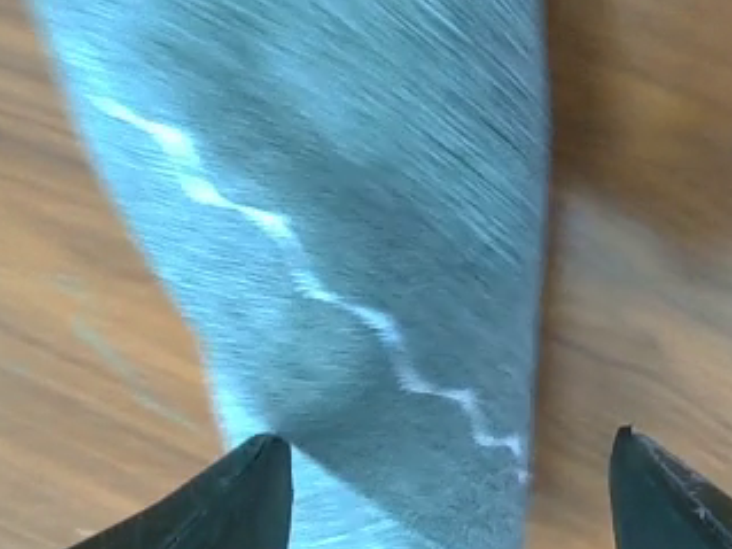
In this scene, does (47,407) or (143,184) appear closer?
(143,184)

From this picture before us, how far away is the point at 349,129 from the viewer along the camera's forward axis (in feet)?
0.439

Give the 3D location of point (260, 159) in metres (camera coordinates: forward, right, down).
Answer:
(0.135, -0.015, -0.016)

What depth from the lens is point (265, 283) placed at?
0.143 metres

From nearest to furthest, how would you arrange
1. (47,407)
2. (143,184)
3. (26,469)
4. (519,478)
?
(143,184)
(519,478)
(47,407)
(26,469)

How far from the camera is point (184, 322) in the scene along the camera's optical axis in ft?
0.748

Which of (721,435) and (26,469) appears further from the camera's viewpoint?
(26,469)

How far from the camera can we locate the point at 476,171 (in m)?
0.140

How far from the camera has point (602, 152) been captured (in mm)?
163

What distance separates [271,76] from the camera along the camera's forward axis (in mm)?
132

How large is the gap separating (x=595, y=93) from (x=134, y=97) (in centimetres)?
7.6

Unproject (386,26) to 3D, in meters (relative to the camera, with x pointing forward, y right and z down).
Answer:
(0.128, 0.003, -0.034)

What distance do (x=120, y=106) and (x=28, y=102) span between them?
0.257ft

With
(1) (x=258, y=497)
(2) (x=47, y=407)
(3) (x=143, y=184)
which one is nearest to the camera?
(1) (x=258, y=497)

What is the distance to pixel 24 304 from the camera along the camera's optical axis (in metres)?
0.247

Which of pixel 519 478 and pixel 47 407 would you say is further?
pixel 47 407

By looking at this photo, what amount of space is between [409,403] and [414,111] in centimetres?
4.8

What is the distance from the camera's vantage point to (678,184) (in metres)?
0.160

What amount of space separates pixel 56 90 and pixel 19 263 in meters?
0.055

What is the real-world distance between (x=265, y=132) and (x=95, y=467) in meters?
0.179

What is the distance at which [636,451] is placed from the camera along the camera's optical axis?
12.8cm

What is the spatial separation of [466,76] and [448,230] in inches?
0.93

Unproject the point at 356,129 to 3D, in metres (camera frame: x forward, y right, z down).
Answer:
(0.134, -0.001, -0.021)
